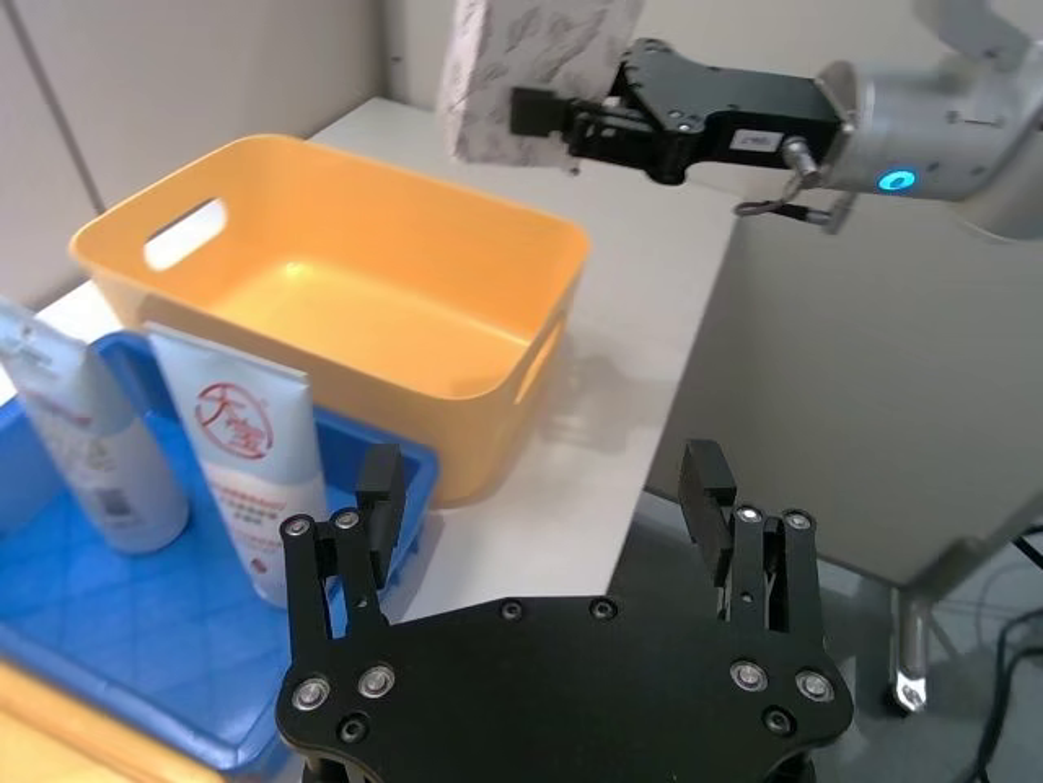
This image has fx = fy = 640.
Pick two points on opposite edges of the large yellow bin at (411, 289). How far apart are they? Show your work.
Physical size: about 29.6 cm
Edges: (171, 174), (539, 381)
Apparent size = sqrt((539 - 171)^2 + (381 - 174)^2) = 422 px
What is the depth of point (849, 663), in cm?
126.8
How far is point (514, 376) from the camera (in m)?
0.362
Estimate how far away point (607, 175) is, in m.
0.841
